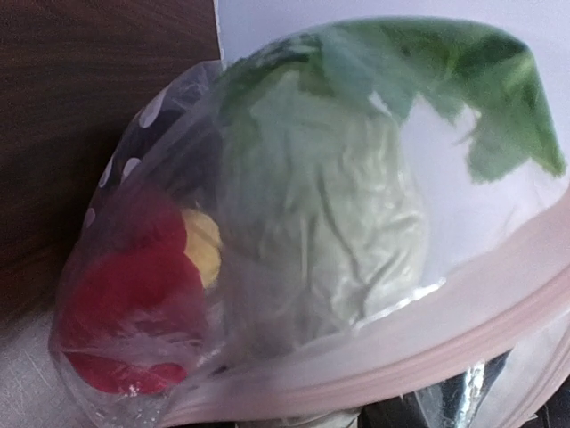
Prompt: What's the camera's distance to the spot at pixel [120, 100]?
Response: 224 mm

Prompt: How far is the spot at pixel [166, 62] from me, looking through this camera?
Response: 283 mm

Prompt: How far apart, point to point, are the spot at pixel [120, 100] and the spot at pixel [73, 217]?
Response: 114 mm

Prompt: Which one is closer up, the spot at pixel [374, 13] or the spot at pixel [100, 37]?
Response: the spot at pixel [100, 37]

